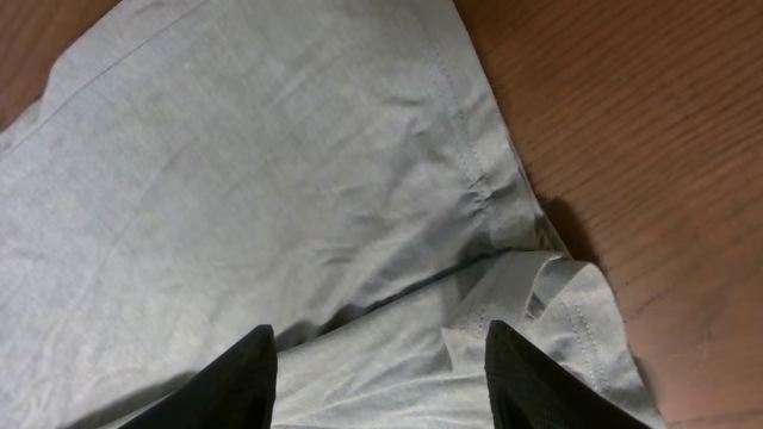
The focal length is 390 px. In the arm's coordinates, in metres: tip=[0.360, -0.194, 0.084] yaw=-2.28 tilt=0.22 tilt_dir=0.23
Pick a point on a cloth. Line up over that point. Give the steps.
Cloth: pixel (264, 176)
Going straight down, the gripper lands at: (414, 227)
Offset right in the image: about -0.075 m
Offset up in the image: about 0.021 m
Image right, in the arm's axes = (cos(yaw), sin(yaw)) = (cos(-2.28), sin(-2.28)) = (-0.651, -0.759)
Image up, in the arm's axes = (-sin(yaw), cos(yaw)) = (0.759, -0.651)
Move = offset right * image right + offset up * image up = -0.075 * (-0.651, -0.759) + 0.021 * (0.759, -0.651) = (0.065, 0.043) m
Target = tip + move = (0.360, -0.194) + (0.065, 0.043) = (0.425, -0.151) m
Distance to move = sqrt(0.065^2 + 0.043^2) = 0.078 m
Lined up already (within 0.02 m)? 0.078 >= 0.02, so no
